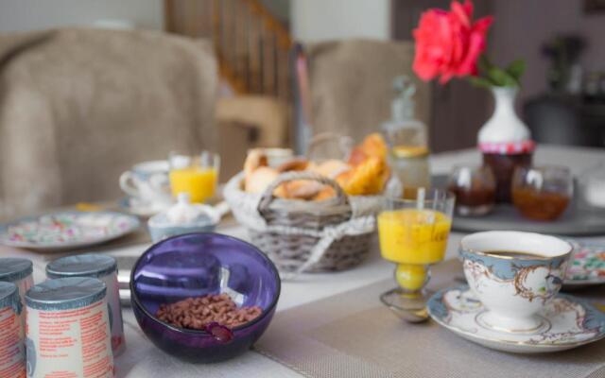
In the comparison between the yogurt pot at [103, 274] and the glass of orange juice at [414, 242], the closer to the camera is the yogurt pot.
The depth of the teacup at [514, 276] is 31.4 inches.
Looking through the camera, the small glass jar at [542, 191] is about 46.1 inches away.
